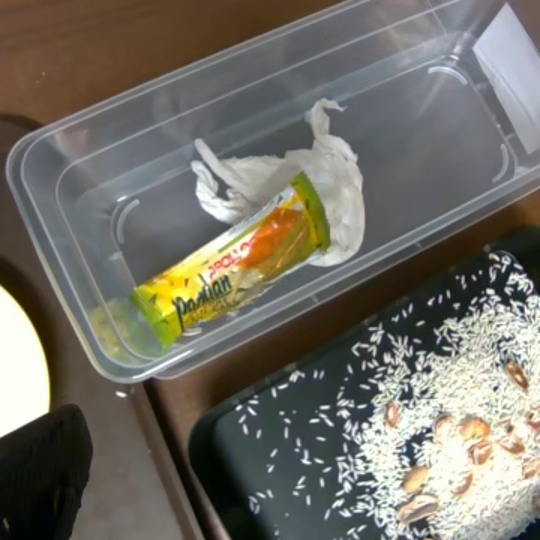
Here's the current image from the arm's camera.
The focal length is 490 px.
Compared with 2.5 inches, is the green-and-orange snack wrapper at [269, 245] wider? (Y/N)
N
The black tray at [225, 467] stays where it is. Does the green-and-orange snack wrapper at [269, 245] need to move up or down in the image to get there?
down
The white tissue at [255, 174] doesn't move. Which direction in the frame, up or down, does the black tray at [225, 467] have to travel to reach it?
up
